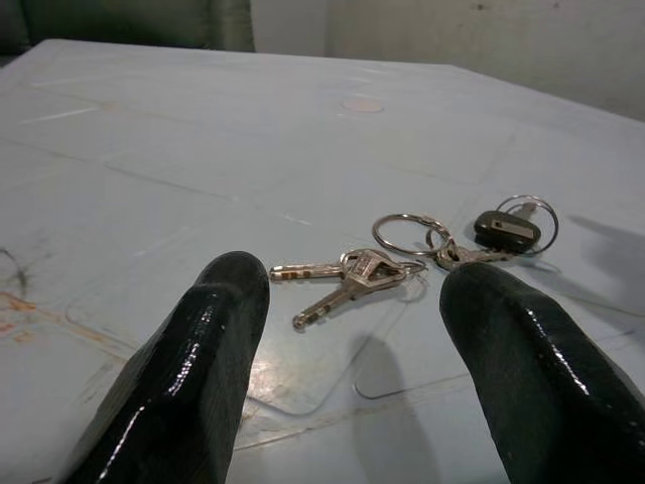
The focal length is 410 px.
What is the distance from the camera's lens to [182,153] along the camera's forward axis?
30.3cm

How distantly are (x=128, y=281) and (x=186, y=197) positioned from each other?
0.082 meters

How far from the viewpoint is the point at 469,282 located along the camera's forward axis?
94 mm

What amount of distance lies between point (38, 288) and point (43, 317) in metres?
0.019

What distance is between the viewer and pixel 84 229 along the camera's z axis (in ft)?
0.677

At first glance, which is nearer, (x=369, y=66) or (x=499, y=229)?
(x=499, y=229)

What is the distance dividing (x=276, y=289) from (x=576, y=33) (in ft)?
3.102

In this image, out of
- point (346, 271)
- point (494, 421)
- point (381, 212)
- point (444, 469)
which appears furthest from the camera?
point (381, 212)

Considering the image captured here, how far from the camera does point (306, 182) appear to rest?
28.0cm

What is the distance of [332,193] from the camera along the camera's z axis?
0.267m

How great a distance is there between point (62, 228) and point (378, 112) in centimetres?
35.0

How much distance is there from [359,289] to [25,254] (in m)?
0.152

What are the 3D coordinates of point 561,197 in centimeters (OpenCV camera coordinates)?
(17.1, -3.1, 29.9)

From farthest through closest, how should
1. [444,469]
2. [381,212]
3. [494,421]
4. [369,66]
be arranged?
[369,66]
[381,212]
[444,469]
[494,421]

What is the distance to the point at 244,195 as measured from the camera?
25.5cm

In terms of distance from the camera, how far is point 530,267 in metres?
0.214

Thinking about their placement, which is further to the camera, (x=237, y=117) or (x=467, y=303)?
(x=237, y=117)

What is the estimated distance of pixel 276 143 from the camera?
342mm

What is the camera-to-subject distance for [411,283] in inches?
7.57

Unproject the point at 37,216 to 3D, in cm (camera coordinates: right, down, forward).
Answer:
(-15.2, -1.2, 21.3)

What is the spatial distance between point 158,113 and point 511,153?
33.1 centimetres

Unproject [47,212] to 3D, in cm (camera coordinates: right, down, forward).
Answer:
(-15.0, -1.5, 21.7)

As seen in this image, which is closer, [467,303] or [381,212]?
[467,303]
